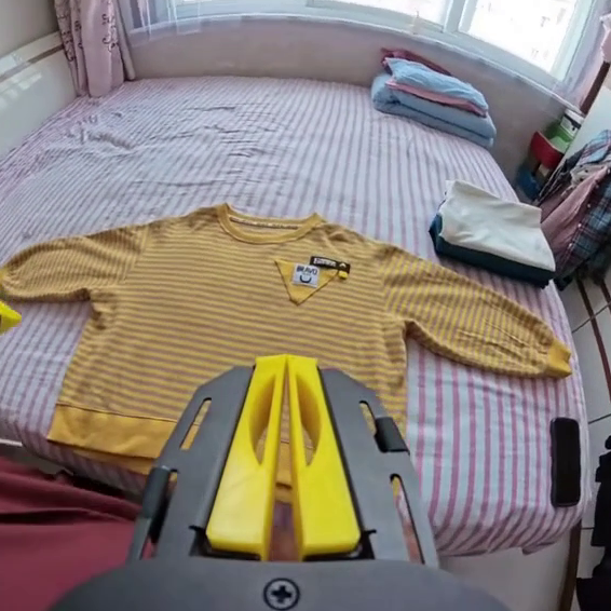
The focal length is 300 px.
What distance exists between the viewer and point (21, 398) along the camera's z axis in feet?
1.787

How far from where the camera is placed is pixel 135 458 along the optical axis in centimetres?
51.0

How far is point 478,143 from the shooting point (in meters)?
1.571

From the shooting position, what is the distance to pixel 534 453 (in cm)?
58.1

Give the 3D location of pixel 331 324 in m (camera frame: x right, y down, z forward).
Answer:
(0.066, 0.045, 0.751)

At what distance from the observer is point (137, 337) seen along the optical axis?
0.678m

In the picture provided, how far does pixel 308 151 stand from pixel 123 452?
1.276 m

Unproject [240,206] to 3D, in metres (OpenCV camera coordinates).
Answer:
(-0.216, -0.340, 0.996)

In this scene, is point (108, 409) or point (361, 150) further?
point (361, 150)

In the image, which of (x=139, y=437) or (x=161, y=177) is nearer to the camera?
(x=139, y=437)

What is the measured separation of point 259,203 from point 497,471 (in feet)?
3.433

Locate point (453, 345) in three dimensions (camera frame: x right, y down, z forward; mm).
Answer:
(388, 93, 731)

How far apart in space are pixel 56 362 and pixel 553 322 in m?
1.504

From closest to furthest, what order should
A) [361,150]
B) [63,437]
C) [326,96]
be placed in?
1. [63,437]
2. [361,150]
3. [326,96]

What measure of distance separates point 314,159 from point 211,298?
79.3 centimetres

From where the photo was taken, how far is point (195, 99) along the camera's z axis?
1589mm

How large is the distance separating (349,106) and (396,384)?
167.5 cm

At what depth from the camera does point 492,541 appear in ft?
1.643

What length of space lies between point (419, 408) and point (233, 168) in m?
1.064

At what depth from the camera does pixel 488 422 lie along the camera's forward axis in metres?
0.623

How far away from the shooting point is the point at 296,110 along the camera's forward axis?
4.948 ft

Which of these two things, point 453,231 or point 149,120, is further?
point 149,120

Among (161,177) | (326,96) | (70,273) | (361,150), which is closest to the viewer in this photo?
(70,273)
